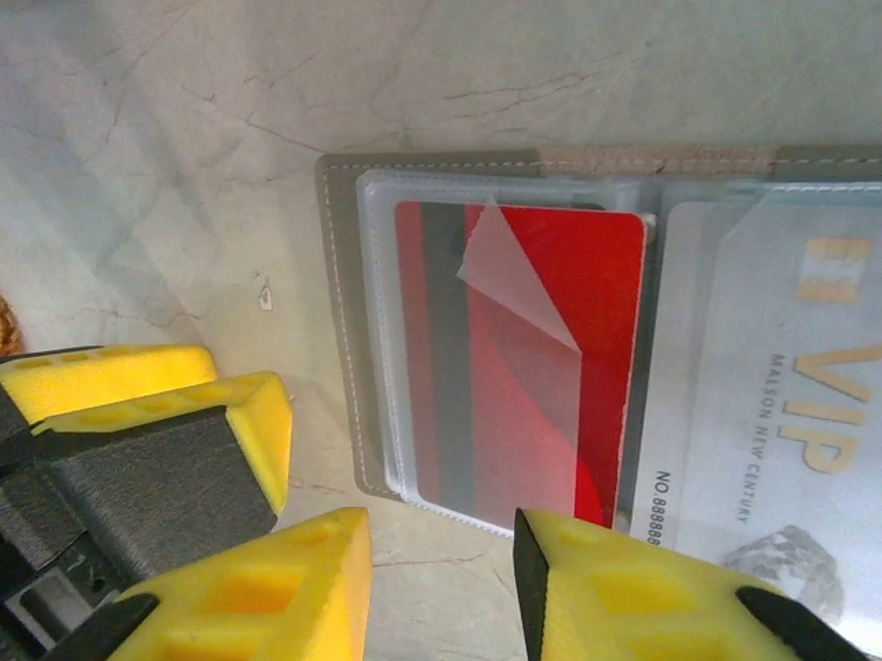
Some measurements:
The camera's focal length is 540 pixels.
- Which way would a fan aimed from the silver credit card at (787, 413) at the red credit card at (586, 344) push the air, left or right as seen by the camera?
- Left.
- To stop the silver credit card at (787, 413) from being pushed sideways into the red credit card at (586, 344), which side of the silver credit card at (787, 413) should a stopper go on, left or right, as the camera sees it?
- Left.
